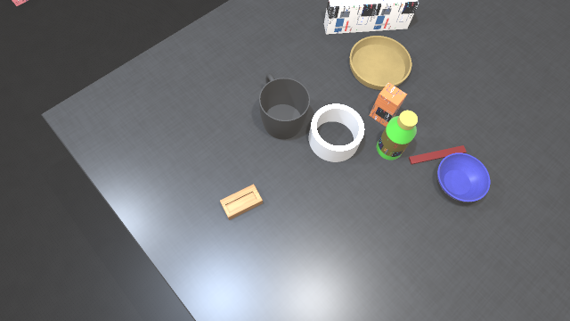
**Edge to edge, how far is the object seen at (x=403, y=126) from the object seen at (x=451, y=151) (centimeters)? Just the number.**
1.4

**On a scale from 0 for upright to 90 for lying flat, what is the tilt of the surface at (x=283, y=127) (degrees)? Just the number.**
2

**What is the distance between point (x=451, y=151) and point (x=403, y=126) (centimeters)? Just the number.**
16.1

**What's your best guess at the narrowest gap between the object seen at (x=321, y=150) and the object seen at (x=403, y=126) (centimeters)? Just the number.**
3.4

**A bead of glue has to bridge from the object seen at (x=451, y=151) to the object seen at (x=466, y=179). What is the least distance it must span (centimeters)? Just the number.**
1.9

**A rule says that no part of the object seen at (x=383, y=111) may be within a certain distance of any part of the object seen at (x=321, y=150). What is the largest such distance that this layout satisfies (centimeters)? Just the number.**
4.1

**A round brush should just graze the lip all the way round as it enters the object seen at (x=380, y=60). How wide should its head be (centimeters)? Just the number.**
12.0

